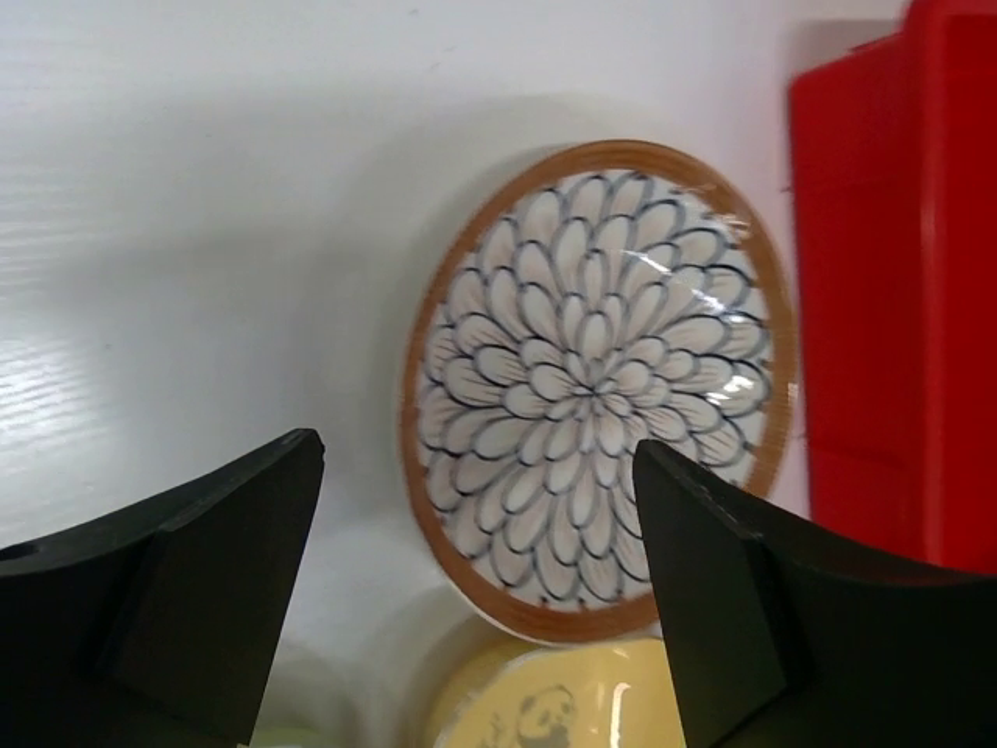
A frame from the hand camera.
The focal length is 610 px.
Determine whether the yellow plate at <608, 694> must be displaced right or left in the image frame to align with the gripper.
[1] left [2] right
[1]
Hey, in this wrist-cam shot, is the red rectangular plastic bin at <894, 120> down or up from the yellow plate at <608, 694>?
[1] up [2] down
[1]
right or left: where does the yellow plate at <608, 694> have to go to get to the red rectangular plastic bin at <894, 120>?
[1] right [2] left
[1]
